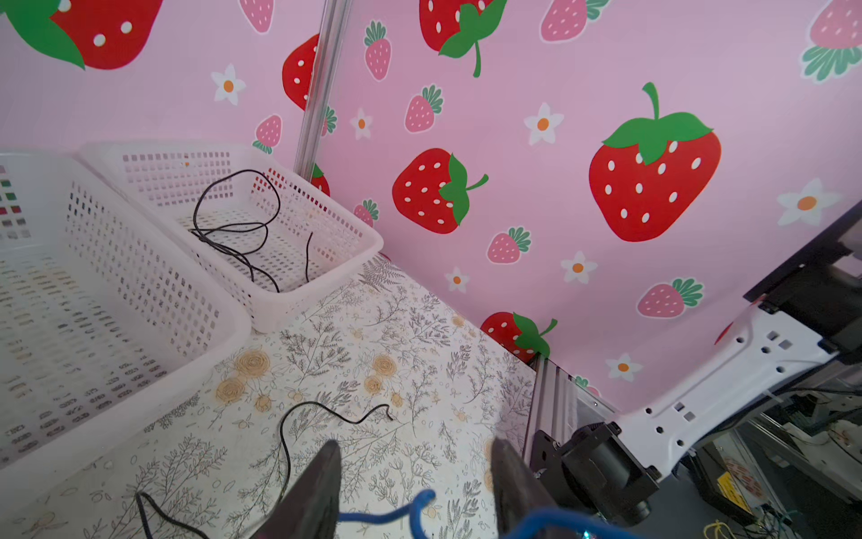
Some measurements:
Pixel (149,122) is 118 millimeters above the table.
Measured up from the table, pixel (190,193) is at 38 millimeters.
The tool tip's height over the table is 270 millimeters.
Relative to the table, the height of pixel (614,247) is 260 millimeters.
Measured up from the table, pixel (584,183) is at 321 millimeters.
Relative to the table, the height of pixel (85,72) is 174 millimeters.
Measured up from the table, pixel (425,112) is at 287 millimeters.
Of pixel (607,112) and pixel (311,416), pixel (311,416) is lower.
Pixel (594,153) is 366 millimeters above the table.
